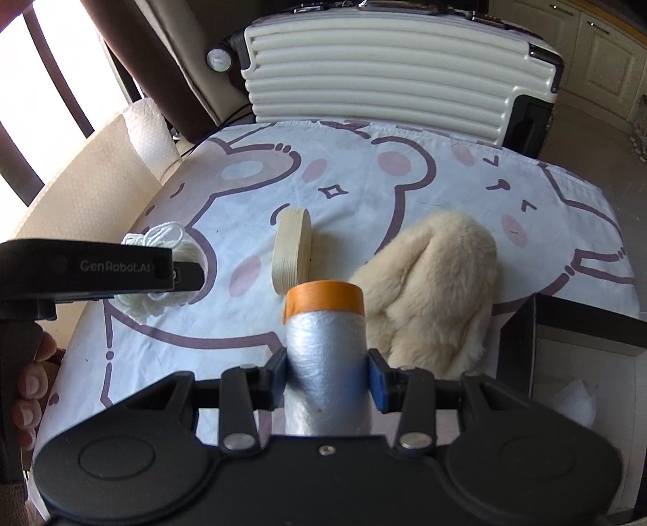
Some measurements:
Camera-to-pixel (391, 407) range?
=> 3.8 inches
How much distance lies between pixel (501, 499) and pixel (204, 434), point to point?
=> 10.3 inches
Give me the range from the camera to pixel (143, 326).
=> 11.8 inches
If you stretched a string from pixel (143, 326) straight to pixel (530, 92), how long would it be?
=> 23.0 inches
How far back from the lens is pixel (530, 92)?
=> 11.2 inches
